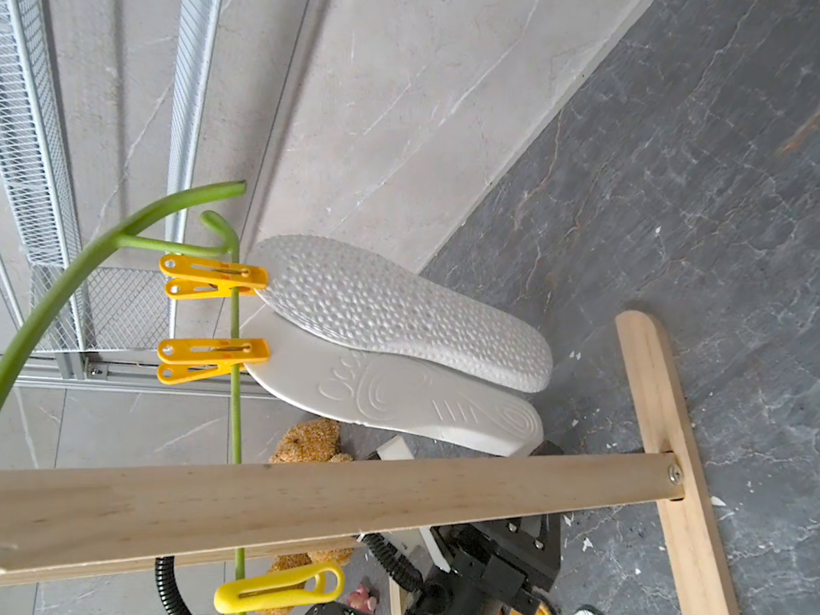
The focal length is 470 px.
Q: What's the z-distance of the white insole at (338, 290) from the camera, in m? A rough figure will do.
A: 0.31
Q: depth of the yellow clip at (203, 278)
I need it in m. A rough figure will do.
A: 0.27
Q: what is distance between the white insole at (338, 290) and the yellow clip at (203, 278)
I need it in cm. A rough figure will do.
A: 8
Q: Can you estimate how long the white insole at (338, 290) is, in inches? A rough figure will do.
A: 9
